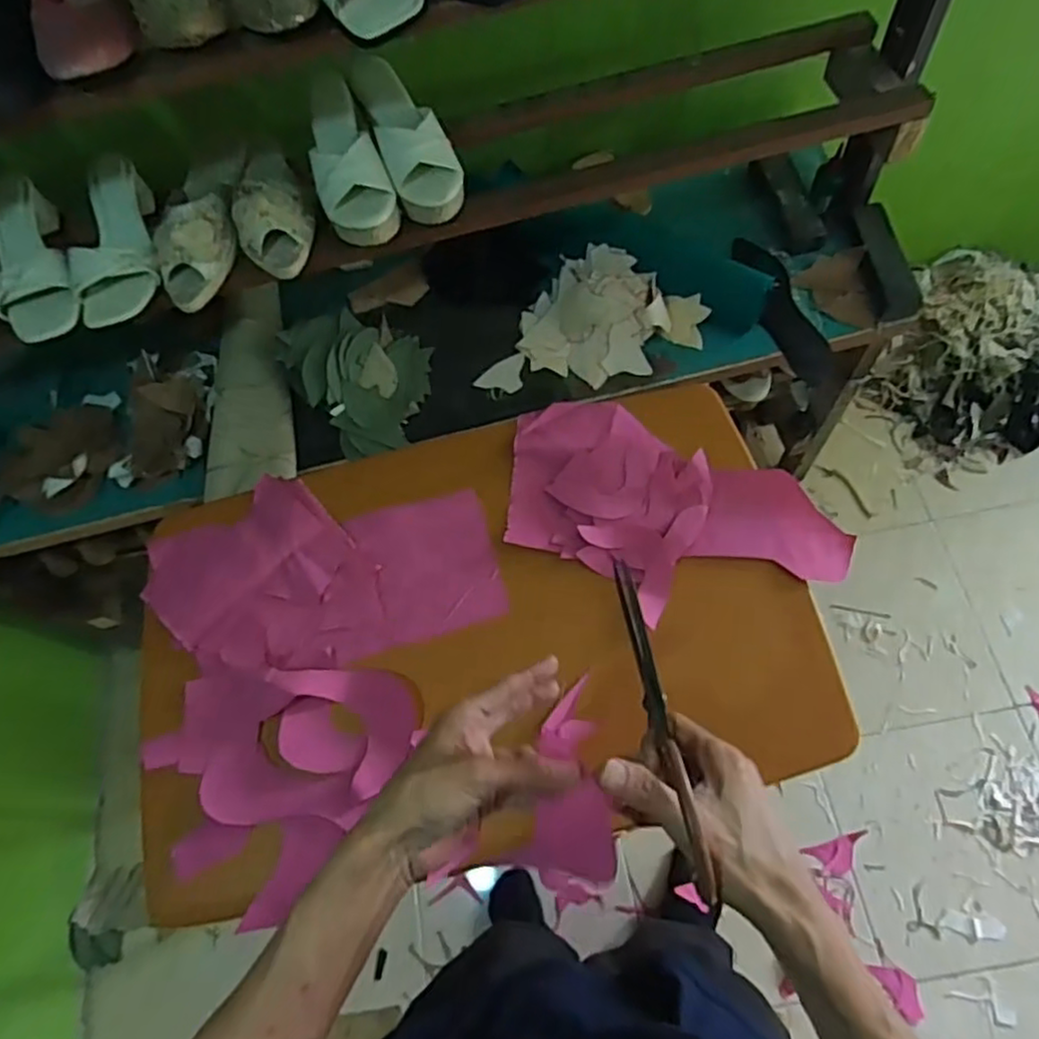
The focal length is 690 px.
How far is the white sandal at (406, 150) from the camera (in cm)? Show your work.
Edges: (370, 54), (444, 223)
Physical size ≈ 22.0 cm
Apparent size = √((444 − 370)² + (223 − 54)²) = 184 px
Depth = focal length × physical size ÷ apparent size = 690 × 22.0 ÷ 184 = 82.5 cm
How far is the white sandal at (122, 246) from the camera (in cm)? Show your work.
Edges: (105, 156), (119, 324)
Physical size ≈ 20.2 cm
Apparent size = √((119 − 105)² + (324 − 156)²) = 169 px
Depth = focal length × physical size ÷ apparent size = 690 × 20.2 ÷ 169 = 82.5 cm
